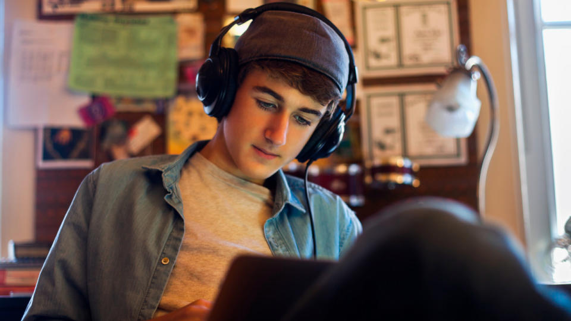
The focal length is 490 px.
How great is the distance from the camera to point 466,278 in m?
0.25

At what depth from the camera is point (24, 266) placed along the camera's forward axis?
1.26m

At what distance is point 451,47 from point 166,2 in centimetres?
114

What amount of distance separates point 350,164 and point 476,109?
1.64 ft

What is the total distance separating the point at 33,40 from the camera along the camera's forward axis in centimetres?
192

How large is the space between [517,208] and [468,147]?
0.29 m

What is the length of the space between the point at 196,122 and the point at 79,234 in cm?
109

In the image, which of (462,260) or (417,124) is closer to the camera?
(462,260)

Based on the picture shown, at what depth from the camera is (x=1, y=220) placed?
6.16ft

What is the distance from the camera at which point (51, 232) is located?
6.17ft

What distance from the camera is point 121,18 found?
6.34 ft

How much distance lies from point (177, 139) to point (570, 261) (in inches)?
54.0

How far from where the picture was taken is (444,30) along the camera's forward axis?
6.22ft

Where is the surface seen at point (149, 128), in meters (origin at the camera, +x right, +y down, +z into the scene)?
(-0.53, -0.12, 1.90)

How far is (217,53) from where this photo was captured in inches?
35.8

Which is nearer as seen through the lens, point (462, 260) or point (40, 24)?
point (462, 260)

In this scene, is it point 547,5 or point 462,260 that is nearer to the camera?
point 462,260

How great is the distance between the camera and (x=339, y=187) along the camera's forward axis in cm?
168

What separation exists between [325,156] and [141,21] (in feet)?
4.17

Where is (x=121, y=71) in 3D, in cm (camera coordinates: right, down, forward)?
(-65, -35, 192)

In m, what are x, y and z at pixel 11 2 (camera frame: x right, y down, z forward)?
(-1.09, -0.63, 1.93)
